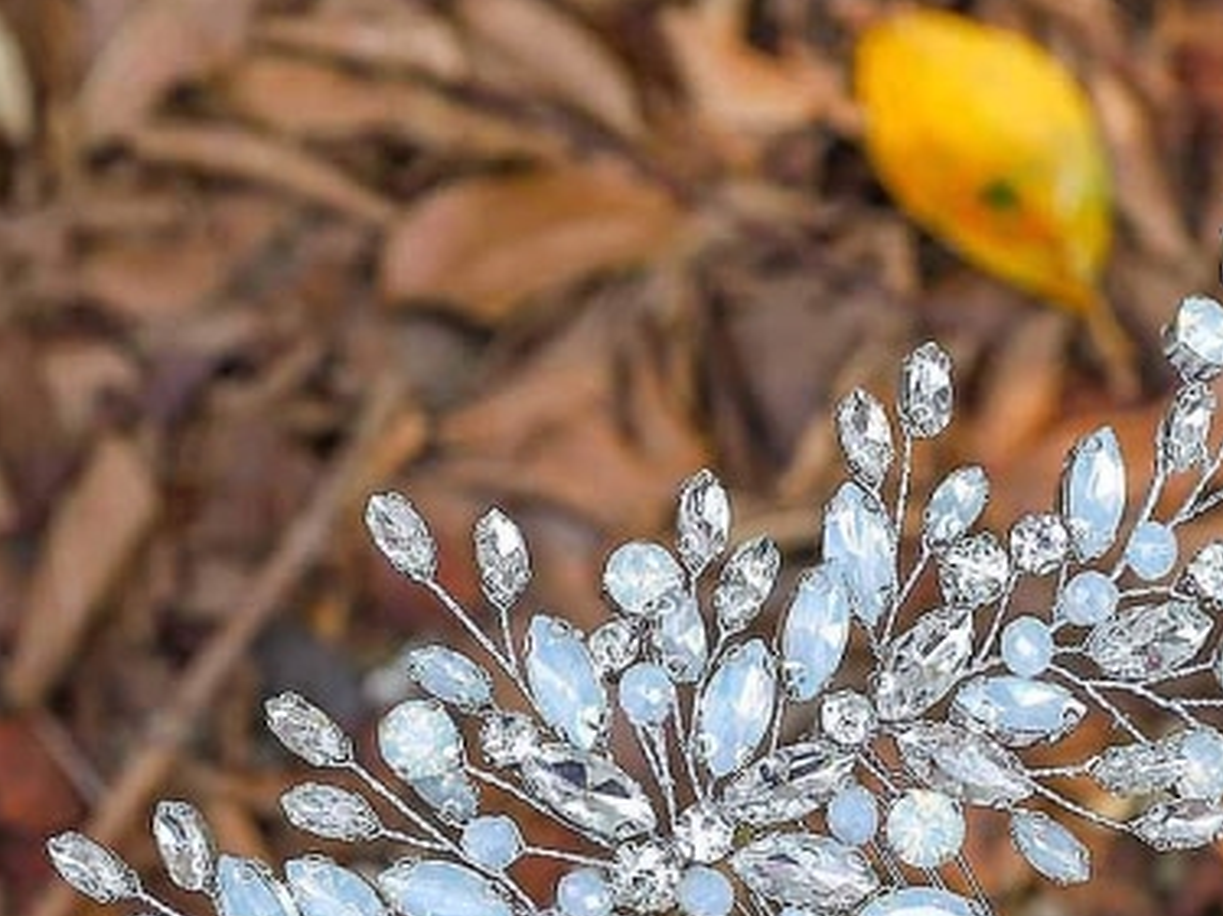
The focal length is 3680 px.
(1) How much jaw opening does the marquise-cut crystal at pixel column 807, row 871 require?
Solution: It's about 0.7 cm across.
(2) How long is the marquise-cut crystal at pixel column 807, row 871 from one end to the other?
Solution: Maybe 1.5 cm.
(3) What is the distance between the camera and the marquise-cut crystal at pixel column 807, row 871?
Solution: The marquise-cut crystal at pixel column 807, row 871 sits about 38.8 cm away.
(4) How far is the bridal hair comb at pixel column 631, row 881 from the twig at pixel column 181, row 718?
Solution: Around 13.8 cm, point to point.
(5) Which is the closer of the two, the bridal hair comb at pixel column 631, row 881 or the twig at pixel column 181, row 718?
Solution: The bridal hair comb, by the look of it.
